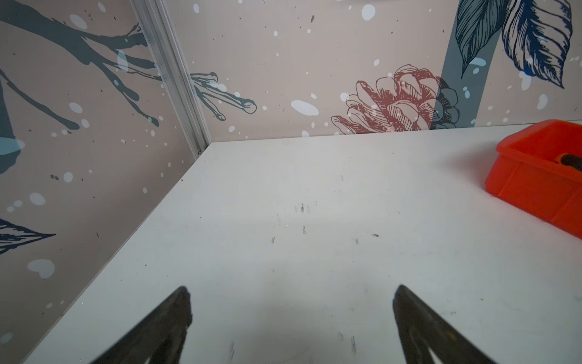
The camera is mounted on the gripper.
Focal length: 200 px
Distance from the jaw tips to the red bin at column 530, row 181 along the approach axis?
134 mm.

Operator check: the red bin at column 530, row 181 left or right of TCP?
Right.

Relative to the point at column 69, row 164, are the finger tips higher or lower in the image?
Lower.

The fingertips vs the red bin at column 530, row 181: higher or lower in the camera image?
Lower.

